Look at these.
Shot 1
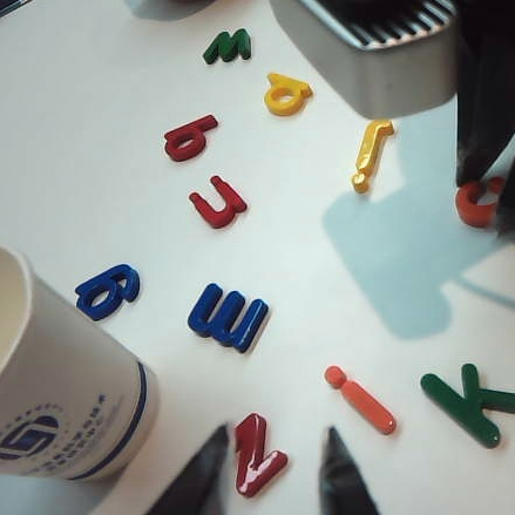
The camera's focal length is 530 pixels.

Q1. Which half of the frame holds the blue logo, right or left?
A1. left

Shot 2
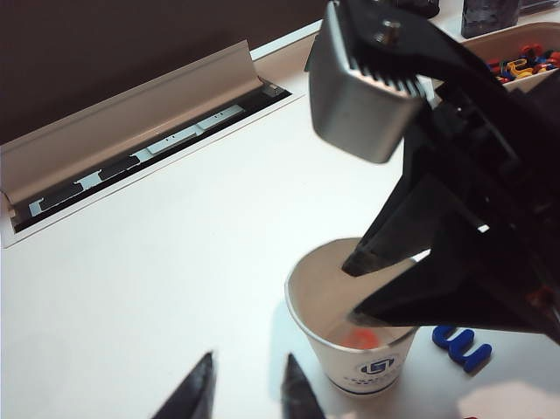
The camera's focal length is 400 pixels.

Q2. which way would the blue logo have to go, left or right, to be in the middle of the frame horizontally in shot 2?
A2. left

